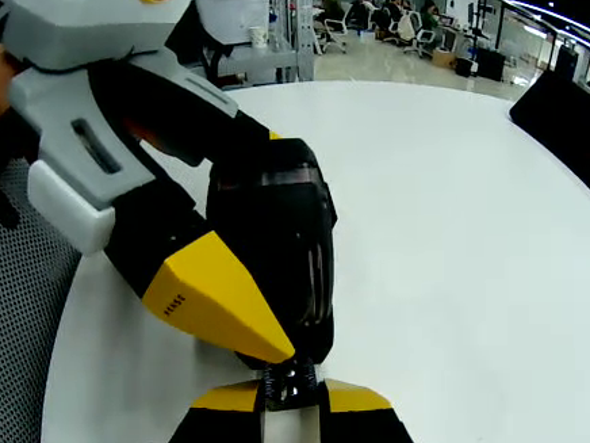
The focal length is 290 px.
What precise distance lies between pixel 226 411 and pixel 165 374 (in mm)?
69

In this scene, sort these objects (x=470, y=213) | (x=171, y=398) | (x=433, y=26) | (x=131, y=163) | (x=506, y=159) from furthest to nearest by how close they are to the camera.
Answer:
(x=433, y=26) → (x=506, y=159) → (x=470, y=213) → (x=171, y=398) → (x=131, y=163)

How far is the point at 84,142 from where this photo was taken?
0.069 m

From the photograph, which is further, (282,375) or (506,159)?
(506,159)

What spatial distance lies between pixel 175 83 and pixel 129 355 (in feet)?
0.480

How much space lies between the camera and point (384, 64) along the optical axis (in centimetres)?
320.8

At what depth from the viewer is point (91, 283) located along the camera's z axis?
164 millimetres

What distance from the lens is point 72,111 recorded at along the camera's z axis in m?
0.068

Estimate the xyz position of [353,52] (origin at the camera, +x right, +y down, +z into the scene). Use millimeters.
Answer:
(854, -2447, 3574)

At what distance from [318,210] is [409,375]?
0.313ft

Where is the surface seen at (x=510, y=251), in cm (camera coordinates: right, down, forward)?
(16.1, 1.8, 17.0)

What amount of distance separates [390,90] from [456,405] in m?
0.427

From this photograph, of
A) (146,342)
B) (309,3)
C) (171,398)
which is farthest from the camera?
(309,3)

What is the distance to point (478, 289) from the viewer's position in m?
0.150

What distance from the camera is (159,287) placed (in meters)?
0.072

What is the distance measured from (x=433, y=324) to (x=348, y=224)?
0.285ft

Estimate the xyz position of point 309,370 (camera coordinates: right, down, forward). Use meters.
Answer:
(0.007, 0.065, 0.114)

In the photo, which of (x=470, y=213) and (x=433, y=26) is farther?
(x=433, y=26)

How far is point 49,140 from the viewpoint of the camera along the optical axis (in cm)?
5.7

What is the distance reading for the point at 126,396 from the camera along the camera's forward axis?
11.0 centimetres

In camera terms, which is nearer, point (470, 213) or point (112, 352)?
point (112, 352)

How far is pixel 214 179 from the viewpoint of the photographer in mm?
102

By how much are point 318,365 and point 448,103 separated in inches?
16.86
